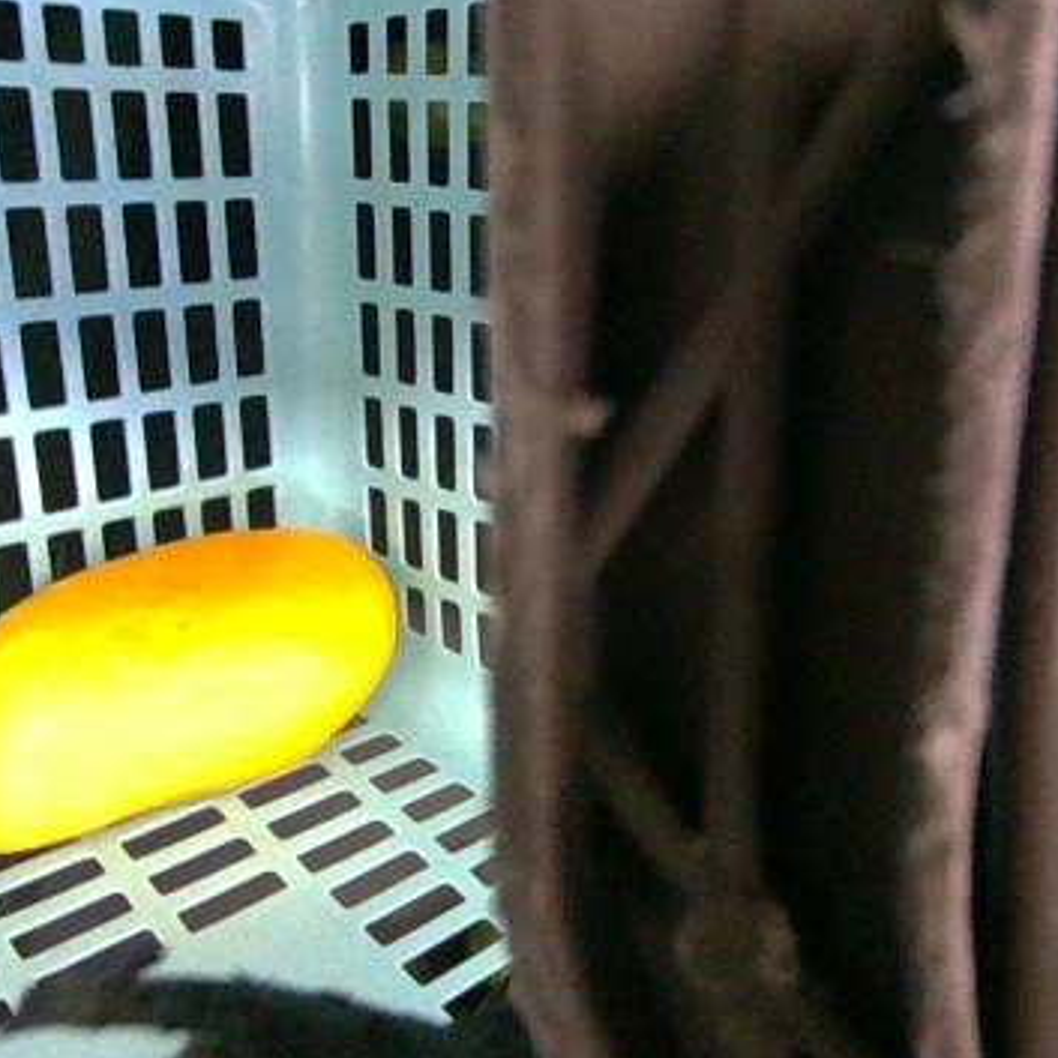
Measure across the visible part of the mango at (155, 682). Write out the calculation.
Real size ~ 6.3 cm
Opposite edges: (117, 560), (192, 797)
Size in pixels = sqrt((192 - 117)**2 + (797 - 560)**2) = 249 px
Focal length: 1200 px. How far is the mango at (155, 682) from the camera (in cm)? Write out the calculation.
Distance = focal length * real size / size in pixels = 1200 * 6.3 / 249 = 30.4 cm
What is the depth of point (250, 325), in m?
0.331
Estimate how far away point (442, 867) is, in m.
0.298
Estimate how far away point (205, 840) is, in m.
0.296
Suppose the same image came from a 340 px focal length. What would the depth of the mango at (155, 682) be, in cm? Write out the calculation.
Distance = focal length * real size / size in pixels = 340 * 6.3 / 249 = 8.6 cm
